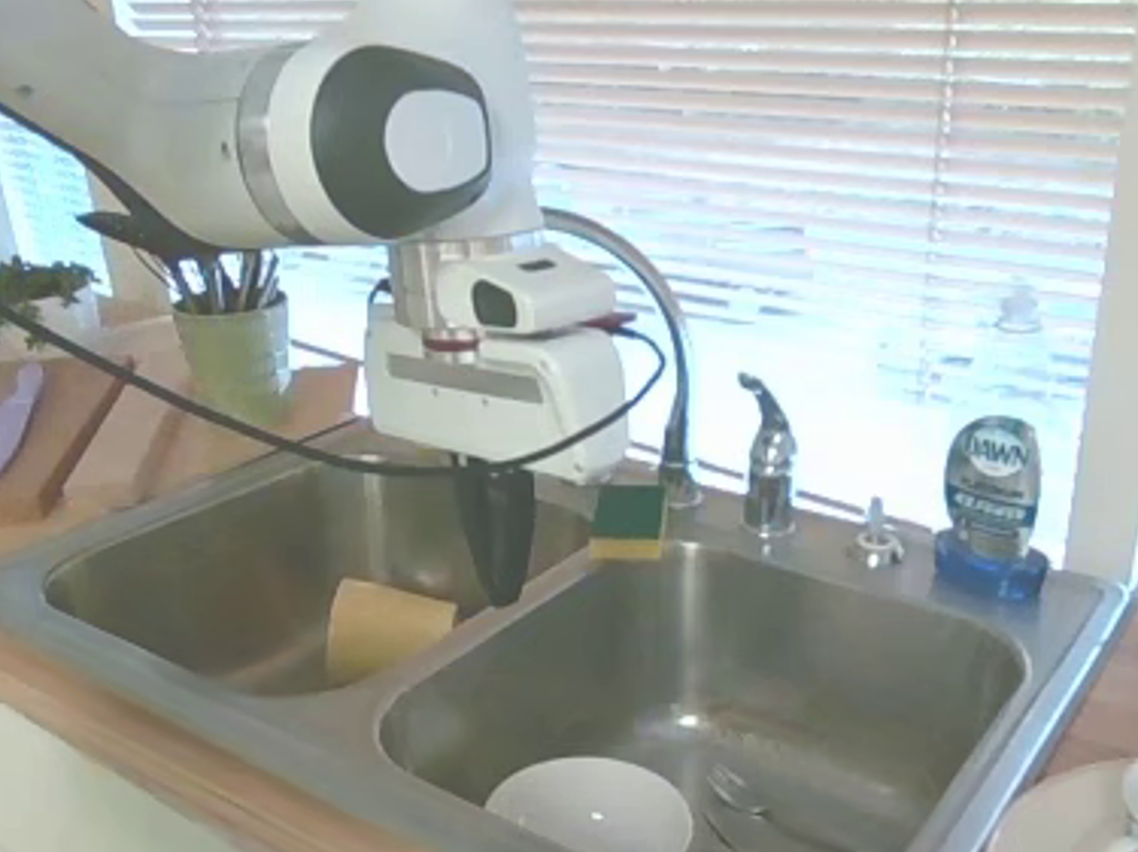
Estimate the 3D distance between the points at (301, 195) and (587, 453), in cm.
18.6
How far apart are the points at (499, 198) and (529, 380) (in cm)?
9.5
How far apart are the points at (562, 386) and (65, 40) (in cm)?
26.8
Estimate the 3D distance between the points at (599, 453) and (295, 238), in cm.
18.2
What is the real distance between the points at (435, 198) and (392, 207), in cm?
2.2
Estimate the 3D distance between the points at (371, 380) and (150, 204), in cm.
18.2
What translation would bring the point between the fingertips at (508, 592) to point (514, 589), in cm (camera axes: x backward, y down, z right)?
0.9, -0.2, 0.5
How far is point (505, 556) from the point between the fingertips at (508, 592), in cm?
3.4
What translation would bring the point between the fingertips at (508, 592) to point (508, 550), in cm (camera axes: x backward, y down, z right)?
2.5, -2.7, 0.3
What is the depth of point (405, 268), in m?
0.634
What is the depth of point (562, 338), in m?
0.613
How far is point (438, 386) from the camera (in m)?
0.690
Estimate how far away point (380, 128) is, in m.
0.525
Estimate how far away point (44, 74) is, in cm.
51.4
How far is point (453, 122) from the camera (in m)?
0.557
